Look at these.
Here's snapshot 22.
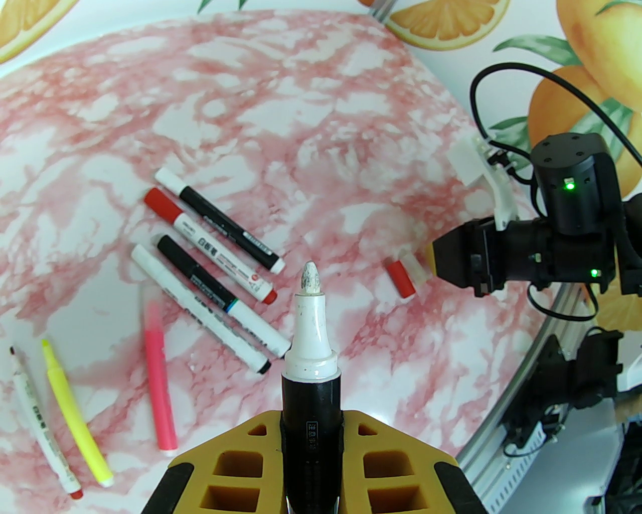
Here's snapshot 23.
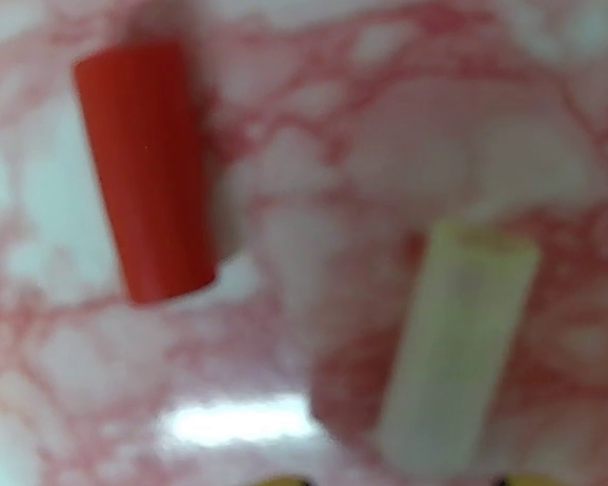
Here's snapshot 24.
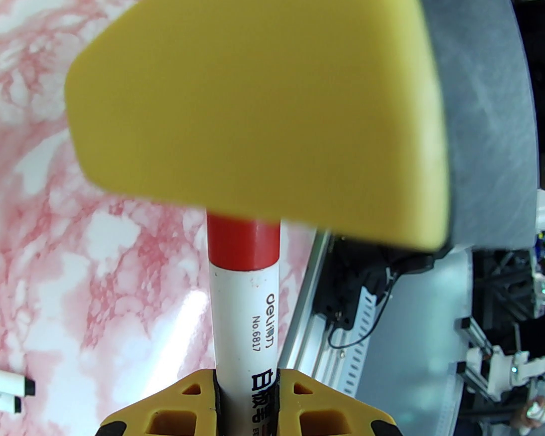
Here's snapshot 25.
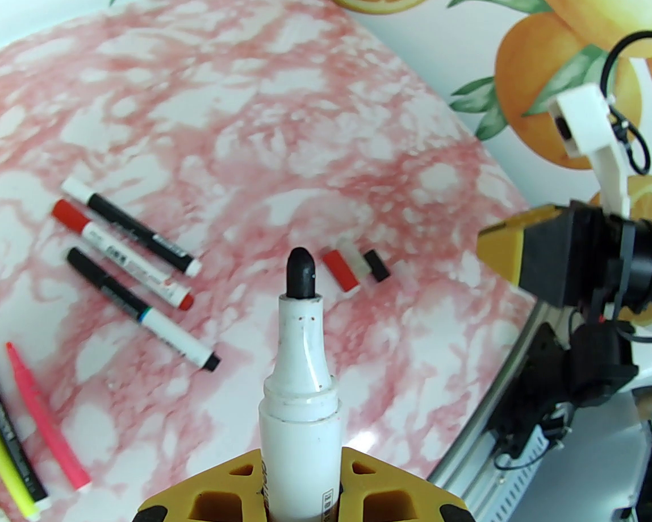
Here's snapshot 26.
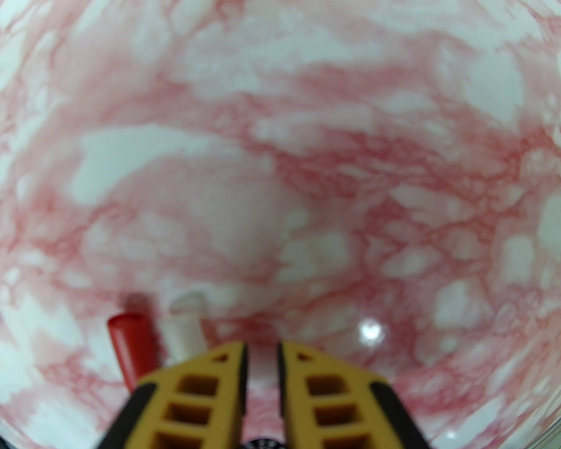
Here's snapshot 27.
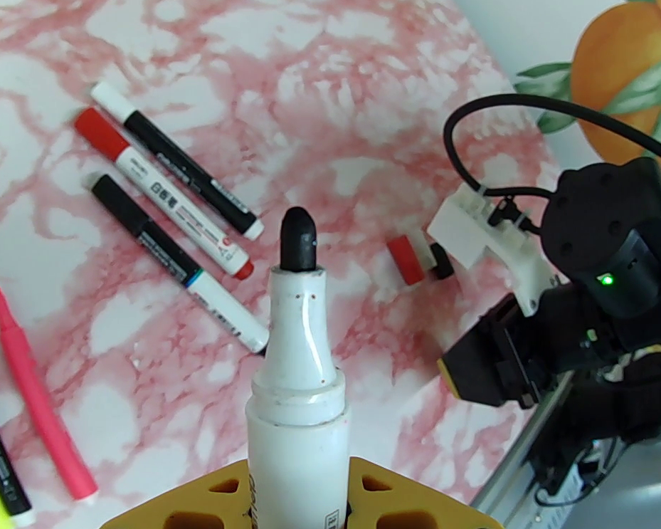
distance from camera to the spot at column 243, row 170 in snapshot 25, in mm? 358 millimetres.
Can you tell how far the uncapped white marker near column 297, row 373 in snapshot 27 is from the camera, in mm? 60 millimetres.
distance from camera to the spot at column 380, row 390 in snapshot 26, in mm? 59 millimetres.
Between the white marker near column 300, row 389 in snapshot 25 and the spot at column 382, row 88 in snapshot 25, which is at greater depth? The spot at column 382, row 88 in snapshot 25.
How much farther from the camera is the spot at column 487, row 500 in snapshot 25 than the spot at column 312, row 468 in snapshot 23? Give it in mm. 200 millimetres.
